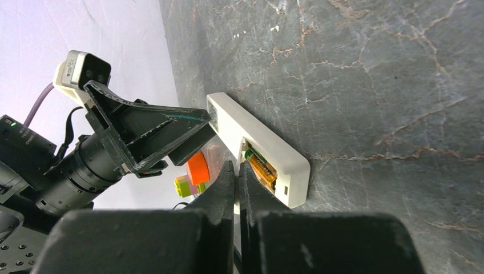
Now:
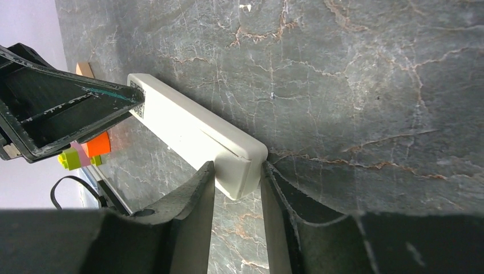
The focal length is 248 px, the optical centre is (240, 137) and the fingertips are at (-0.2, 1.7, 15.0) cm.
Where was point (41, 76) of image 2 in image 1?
[139, 111]
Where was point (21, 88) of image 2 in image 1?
[129, 122]
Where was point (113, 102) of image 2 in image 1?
[187, 123]
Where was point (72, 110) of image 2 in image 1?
[160, 133]
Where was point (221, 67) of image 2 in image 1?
[267, 86]
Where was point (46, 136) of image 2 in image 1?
[143, 154]
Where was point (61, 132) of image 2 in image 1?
[152, 150]
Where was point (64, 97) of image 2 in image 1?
[154, 124]
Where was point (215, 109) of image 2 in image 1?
[269, 125]
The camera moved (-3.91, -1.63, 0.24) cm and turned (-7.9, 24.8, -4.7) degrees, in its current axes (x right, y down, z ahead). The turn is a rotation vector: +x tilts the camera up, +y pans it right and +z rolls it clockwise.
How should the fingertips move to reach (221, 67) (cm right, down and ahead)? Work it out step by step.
Same point in image 1: (267, 86)
Lens distortion: small
Without the rotation = (267, 86) rotated by (7.9, -24.8, 4.7) degrees = (162, 43)
Shift in x = 162 - 221 = -59 px
Pixels from centre = 162 - 240 = -78 px
Depth = (focal length * move right - pixels from centre * move ahead) / shift = (248 * (-3.91) - (-78) * 0.24) / (-59) = (-969.68 - (-18.72)) / (-59) = -950.96 / (-59) = 16.1 cm
Right of the camera = (x - centre x) * depth / focal length = (221 - 240) * 16.1 / 248 = -1.2 cm
Down from the camera = (y - centre y) * depth / focal length = (67 - 137) * 16.1 / 248 = -4.5 cm
From the fingertips = (right, down, depth) - fingertips = (-1.2, -4.5, 16.1) - (-0.2, 1.7, 15.0) = (-1.0, -6.2, 1.1) cm
Between the fingers? no
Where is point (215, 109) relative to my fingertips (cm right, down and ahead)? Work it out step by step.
Same point in image 1: (269, 125)
Lens distortion: small
Without the rotation = (269, 125) rotated by (7.9, -24.8, 4.7) degrees = (161, 86)
Shift in x = 161 - 215 = -54 px
Pixels from centre = 161 - 240 = -79 px
Depth = (focal length * move right - pixels from centre * move ahead) / shift = (248 * (-3.91) - (-79) * 0.24) / (-54) = (-969.68 - (-18.96)) / (-54) = -950.72 / (-54) = 17.6 cm
Right of the camera = (x - centre x) * depth / focal length = (215 - 240) * 17.6 / 248 = -1.8 cm
Down from the camera = (y - centre y) * depth / focal length = (109 - 137) * 17.6 / 248 = -2.0 cm
From the fingertips = (right, down, depth) - fingertips = (-1.8, -2.0, 17.6) - (-0.2, 1.7, 15.0) = (-1.6, -3.7, 2.6) cm
Between the fingers? no
